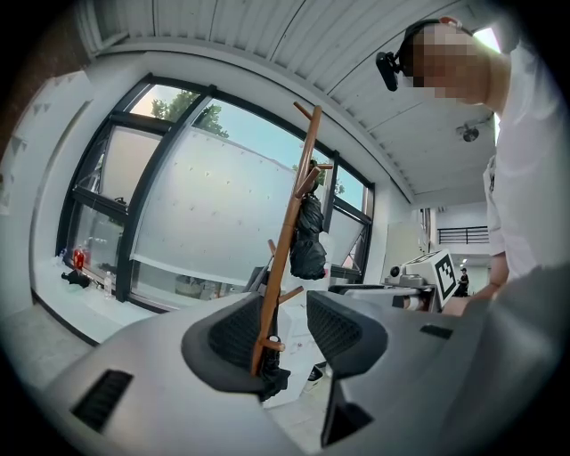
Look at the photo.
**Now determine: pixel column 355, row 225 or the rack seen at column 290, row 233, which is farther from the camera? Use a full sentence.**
Between pixel column 355, row 225 and the rack seen at column 290, row 233, the one lying at greater depth is pixel column 355, row 225.

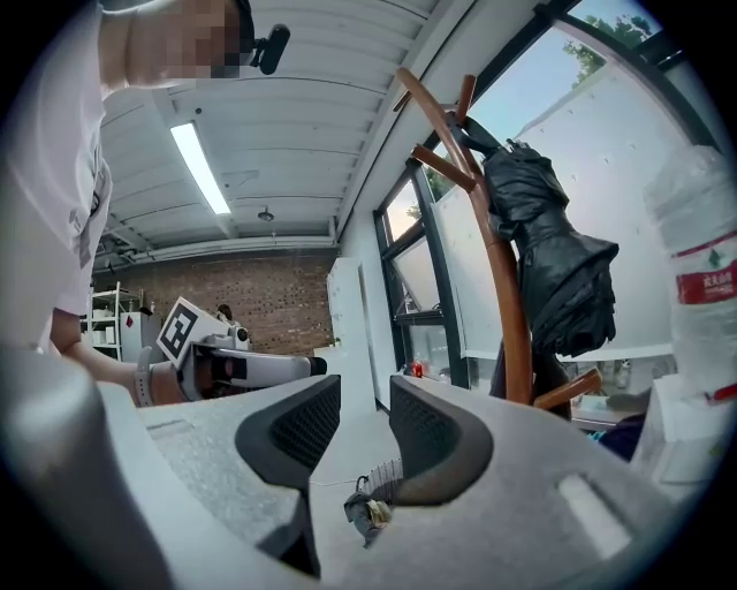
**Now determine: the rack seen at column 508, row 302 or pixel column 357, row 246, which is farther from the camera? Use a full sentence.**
Between the rack seen at column 508, row 302 and pixel column 357, row 246, the one lying at greater depth is pixel column 357, row 246.

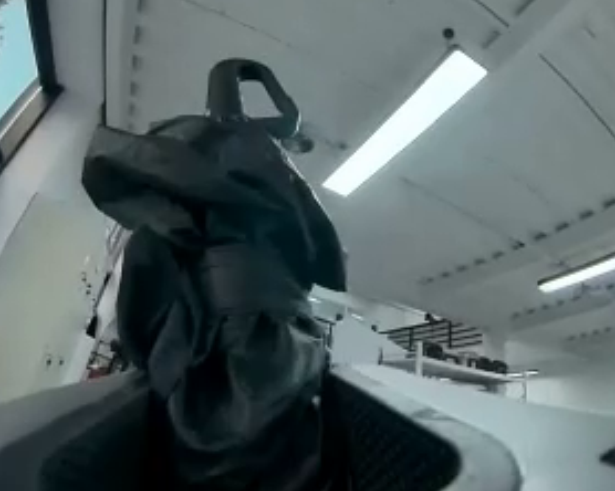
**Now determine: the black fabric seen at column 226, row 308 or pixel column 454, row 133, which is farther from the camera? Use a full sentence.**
Between the black fabric seen at column 226, row 308 and pixel column 454, row 133, the one lying at greater depth is pixel column 454, row 133.

